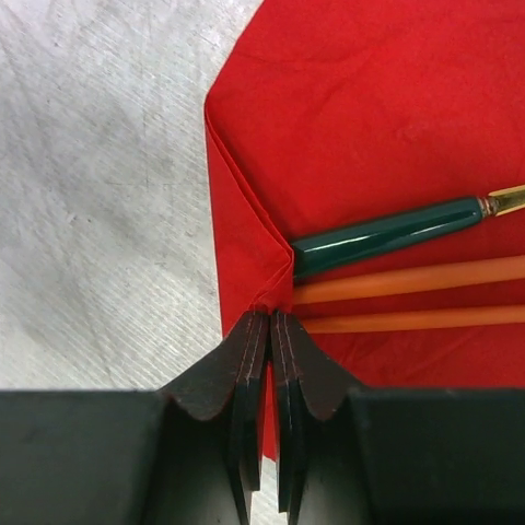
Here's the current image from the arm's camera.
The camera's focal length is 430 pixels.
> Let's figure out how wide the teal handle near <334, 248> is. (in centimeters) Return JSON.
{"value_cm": 1.1}
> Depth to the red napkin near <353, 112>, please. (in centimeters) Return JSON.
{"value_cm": 14.6}
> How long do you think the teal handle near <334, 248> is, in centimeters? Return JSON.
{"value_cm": 6.2}
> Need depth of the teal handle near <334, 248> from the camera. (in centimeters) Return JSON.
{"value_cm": 14.8}
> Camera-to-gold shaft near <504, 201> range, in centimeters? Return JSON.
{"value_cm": 13.5}
